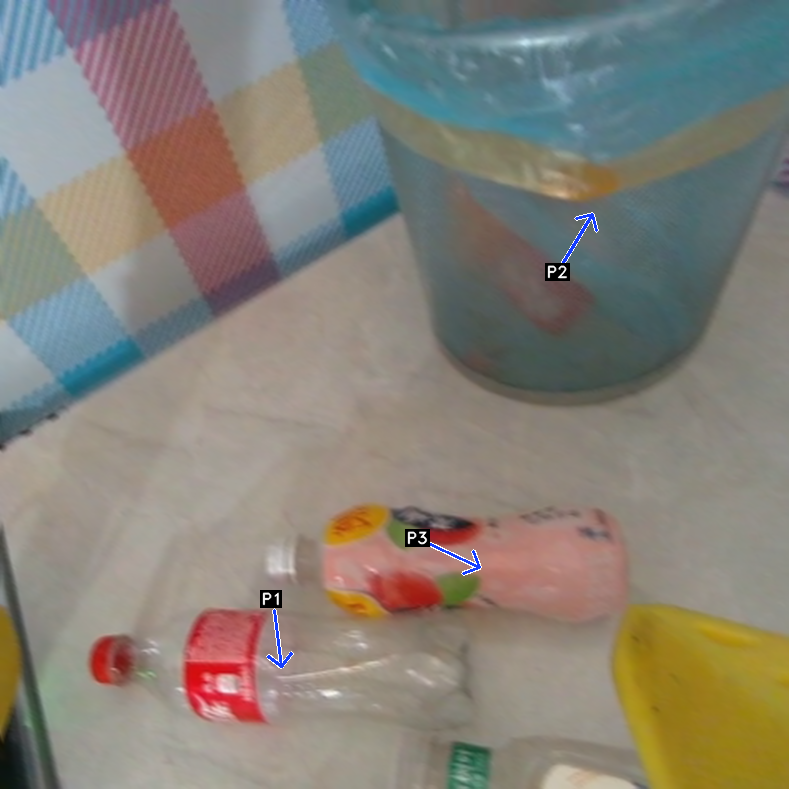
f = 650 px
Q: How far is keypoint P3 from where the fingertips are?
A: Approximately 29.0 centimetres.
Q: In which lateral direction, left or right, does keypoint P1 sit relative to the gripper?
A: Left.
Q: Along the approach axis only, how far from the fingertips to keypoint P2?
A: Approximately 25.7 centimetres.
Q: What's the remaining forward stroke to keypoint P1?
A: Approximately 18.9 centimetres.
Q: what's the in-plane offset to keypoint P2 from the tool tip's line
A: 13.9 centimetres to the right; 1.3 centimetres up.
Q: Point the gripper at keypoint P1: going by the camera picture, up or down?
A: Down.
